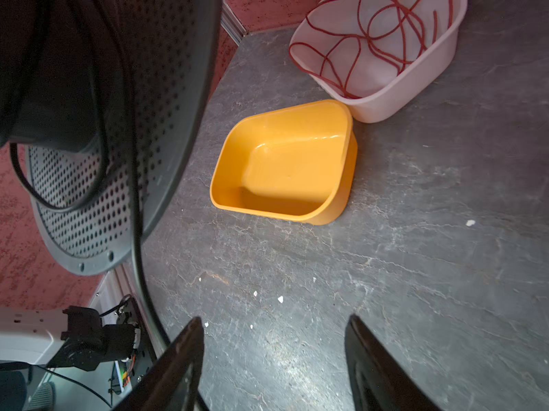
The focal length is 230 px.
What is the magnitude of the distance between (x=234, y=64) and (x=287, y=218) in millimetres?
551

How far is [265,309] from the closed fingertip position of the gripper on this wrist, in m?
0.271

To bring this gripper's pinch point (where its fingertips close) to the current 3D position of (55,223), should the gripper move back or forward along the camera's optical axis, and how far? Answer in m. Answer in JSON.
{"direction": "forward", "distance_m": 0.037}

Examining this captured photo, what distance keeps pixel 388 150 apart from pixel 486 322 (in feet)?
0.652

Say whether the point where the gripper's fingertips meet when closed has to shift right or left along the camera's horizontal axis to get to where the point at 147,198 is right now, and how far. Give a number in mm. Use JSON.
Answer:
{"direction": "left", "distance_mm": 46}

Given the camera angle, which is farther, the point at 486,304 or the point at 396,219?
the point at 396,219

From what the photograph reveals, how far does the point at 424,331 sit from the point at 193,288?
15.02 inches

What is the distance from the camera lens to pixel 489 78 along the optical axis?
0.269 meters

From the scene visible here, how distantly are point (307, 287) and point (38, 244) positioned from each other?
2.305ft

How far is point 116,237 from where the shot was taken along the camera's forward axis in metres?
0.099

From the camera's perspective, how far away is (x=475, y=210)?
24.1cm

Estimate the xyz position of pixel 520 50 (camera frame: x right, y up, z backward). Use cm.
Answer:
(27.5, 16.3, -26.0)

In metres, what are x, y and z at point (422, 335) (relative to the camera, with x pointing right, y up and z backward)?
(0.147, -0.121, -0.236)

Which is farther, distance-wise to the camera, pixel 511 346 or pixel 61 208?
pixel 511 346

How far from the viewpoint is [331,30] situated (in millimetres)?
418

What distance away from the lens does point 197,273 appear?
0.463 m

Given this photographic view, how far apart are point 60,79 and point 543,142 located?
37.2cm

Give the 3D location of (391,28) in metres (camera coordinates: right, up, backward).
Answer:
(0.180, 0.256, -0.353)

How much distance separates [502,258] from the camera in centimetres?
21.9

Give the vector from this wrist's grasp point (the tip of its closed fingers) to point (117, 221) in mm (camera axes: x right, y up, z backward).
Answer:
(-64, 42, -2)

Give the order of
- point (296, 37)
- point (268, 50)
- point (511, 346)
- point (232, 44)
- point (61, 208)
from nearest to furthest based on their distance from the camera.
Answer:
point (61, 208) < point (511, 346) < point (296, 37) < point (268, 50) < point (232, 44)

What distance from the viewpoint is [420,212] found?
26.9 centimetres

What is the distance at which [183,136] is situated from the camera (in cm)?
7.7

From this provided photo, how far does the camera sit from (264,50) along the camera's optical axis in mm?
585

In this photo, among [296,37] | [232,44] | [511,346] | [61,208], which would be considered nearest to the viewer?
[61,208]

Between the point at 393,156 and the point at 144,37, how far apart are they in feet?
0.987

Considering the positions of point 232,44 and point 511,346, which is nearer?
point 511,346
